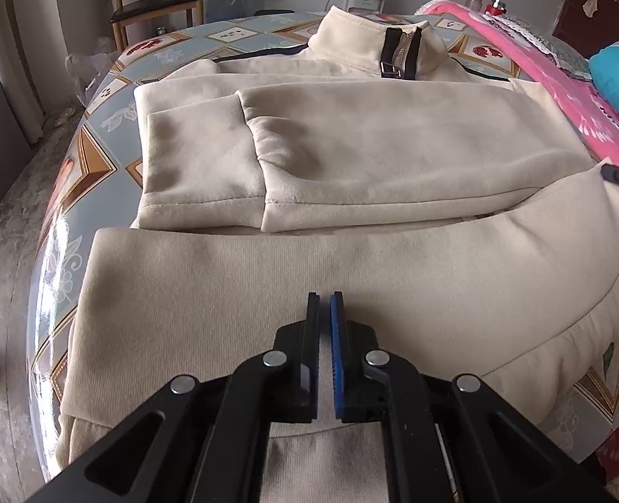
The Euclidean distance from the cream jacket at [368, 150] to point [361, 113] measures 2 inches.
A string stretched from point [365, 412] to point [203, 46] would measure 17 inches.
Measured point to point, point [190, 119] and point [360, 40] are 8 inches apart.
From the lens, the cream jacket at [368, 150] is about 7 inches away.
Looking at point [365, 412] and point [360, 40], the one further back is point [360, 40].
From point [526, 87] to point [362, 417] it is 18 inches.
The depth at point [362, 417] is 3 inches.
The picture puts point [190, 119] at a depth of 7 inches.
